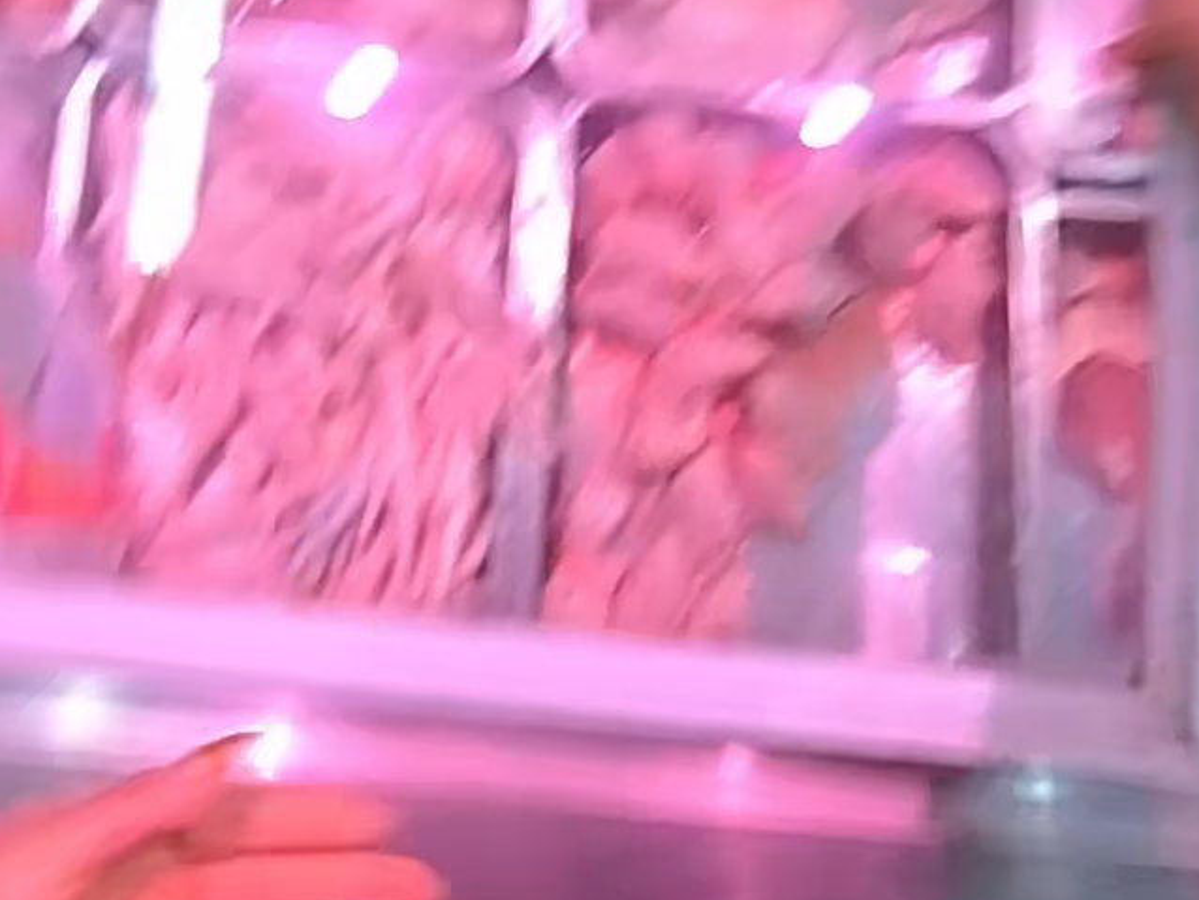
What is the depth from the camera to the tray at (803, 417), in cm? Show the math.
Opposite edges: (732, 118), (732, 641)
Actual span across the line of sight ~ 31.7 cm
Span in pixels = 641 - 118 = 523 px
Focal length ~ 1270 px
Depth = focal length * actual span / span in pixels = 1270 * 31.7 / 523 = 77.0 cm
